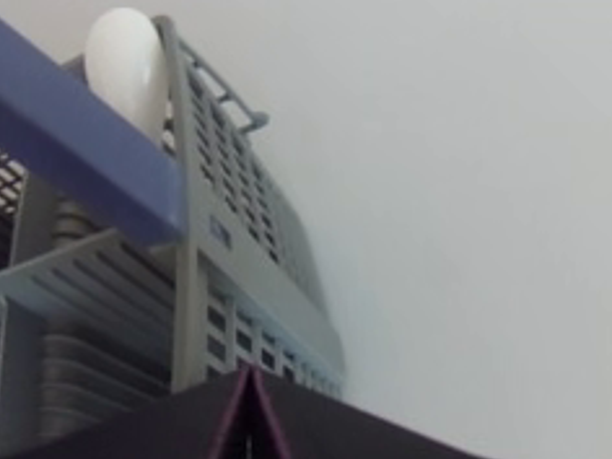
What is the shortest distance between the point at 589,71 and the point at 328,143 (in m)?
0.127

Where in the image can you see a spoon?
[125,50]

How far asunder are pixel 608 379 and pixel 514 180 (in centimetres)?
8.8

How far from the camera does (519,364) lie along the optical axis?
0.631 ft

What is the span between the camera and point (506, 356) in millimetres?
195

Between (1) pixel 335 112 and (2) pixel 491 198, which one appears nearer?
(2) pixel 491 198

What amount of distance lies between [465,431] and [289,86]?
0.191 metres

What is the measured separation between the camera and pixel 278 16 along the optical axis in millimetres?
332

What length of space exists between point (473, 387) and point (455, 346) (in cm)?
1.7

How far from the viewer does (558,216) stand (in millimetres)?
212

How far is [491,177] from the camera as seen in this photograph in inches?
9.10

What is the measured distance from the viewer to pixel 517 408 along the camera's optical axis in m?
0.186

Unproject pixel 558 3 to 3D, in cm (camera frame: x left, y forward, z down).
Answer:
(-12.8, 26.1, -11.2)

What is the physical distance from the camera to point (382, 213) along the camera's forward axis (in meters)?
0.243

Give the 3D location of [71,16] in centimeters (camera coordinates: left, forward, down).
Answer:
(19.3, 44.2, -17.9)

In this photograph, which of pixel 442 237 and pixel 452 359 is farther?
pixel 442 237

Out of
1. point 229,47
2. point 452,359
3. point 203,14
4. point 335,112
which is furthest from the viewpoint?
point 203,14

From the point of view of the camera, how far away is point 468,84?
258mm
